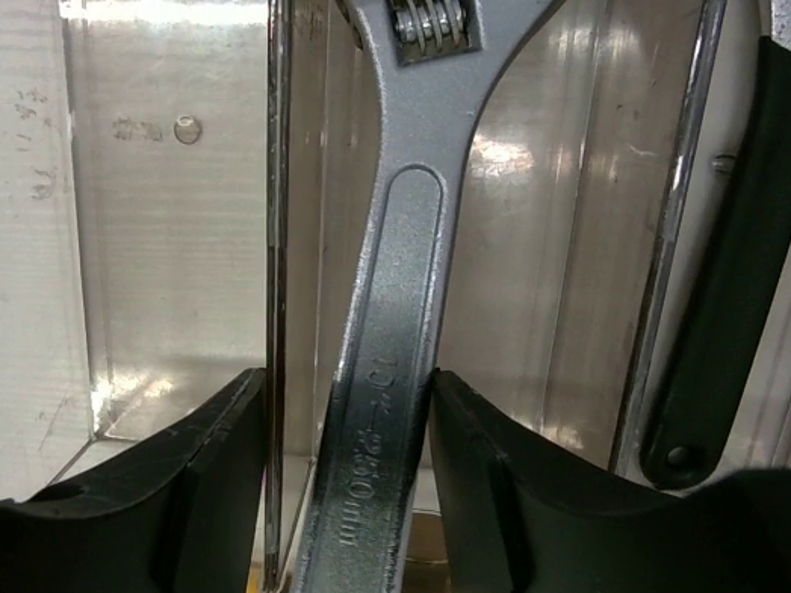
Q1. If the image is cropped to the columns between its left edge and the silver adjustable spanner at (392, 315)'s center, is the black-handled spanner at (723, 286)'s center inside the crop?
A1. no

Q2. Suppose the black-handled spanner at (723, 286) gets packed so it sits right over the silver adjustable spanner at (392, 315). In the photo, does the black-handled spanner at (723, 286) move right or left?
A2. left

